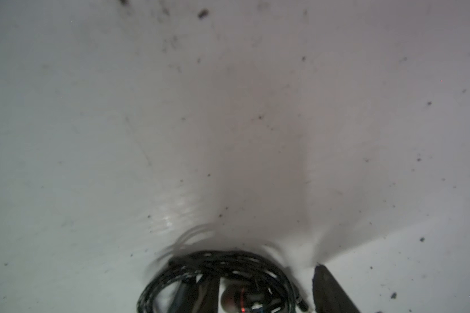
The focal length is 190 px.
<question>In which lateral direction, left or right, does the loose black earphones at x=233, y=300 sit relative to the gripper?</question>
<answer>Easy: left.</answer>
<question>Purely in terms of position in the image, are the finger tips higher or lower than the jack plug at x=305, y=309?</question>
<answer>In the image, the finger tips appear higher than the jack plug at x=305, y=309.</answer>
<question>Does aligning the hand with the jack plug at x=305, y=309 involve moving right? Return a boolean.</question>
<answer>true</answer>
